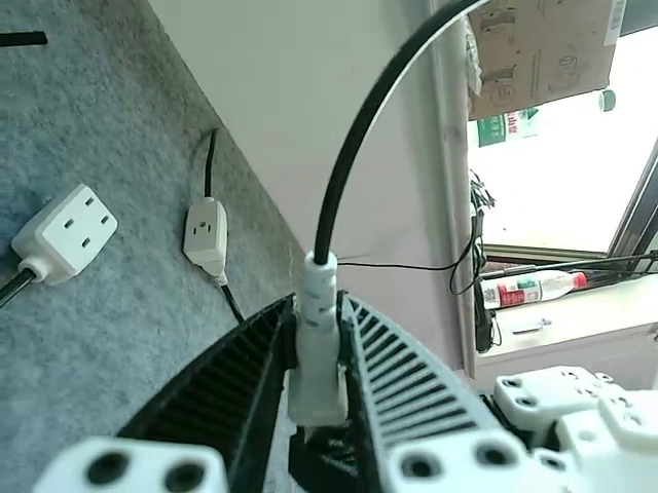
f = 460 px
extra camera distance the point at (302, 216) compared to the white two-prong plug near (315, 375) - 57.1 cm
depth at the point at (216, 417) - 8.7 cm
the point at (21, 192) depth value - 21.7 cm
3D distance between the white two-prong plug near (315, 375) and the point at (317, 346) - 0.8 cm
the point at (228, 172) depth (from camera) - 49.9 cm
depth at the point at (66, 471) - 6.8 cm
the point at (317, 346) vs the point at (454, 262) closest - The point at (317, 346)
